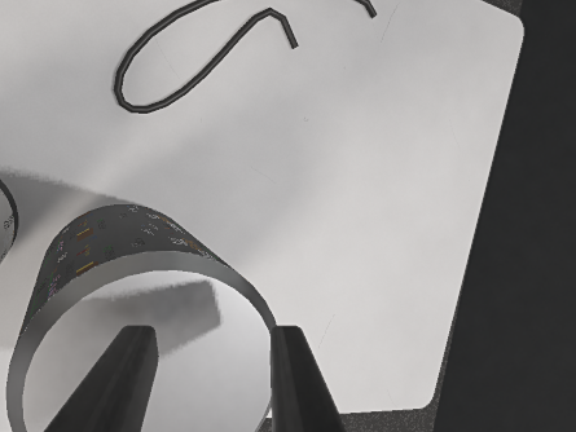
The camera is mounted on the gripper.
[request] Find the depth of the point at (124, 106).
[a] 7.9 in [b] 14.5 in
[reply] a
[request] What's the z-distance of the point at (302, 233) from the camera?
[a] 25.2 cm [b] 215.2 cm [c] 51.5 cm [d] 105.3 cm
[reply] a
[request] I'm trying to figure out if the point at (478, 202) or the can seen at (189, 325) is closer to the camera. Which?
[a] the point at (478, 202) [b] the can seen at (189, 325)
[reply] b
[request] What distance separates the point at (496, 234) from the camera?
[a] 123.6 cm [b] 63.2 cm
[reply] b
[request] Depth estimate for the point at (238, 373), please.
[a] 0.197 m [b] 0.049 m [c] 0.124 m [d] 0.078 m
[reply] c
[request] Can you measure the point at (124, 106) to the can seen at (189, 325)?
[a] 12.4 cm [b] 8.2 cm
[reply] a
